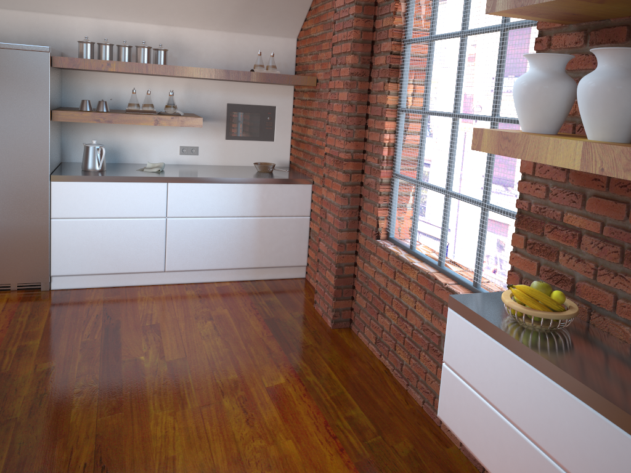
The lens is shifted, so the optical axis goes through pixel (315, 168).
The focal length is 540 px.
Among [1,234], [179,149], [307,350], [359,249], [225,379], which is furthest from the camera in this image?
[179,149]

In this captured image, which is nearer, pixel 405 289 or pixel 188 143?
pixel 405 289

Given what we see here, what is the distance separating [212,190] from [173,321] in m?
1.07

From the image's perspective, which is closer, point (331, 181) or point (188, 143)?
point (331, 181)

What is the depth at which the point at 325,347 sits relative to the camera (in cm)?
339

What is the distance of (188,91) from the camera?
4797 mm

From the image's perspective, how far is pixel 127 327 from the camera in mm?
3487

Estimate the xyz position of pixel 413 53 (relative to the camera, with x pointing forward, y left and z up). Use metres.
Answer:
(3.27, -0.59, 0.69)

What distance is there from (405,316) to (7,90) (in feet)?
9.92

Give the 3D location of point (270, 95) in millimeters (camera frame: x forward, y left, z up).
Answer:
(5035, 415, 680)

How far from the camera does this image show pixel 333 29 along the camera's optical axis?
3.75 metres

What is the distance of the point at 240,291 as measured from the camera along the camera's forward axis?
13.9 feet

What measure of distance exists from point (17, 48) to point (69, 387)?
228cm

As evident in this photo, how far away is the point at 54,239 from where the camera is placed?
3957 mm

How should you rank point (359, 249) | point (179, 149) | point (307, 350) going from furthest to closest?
1. point (179, 149)
2. point (359, 249)
3. point (307, 350)

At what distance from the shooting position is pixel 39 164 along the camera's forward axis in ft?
12.6

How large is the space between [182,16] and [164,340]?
8.75ft

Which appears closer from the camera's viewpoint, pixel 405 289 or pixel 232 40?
pixel 405 289

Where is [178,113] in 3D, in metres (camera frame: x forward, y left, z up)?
(4.76, 1.20, 0.49)

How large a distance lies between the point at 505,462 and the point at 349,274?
2039 millimetres

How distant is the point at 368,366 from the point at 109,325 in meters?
1.68

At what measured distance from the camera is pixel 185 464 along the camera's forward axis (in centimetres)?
225

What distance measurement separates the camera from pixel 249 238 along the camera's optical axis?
443 centimetres
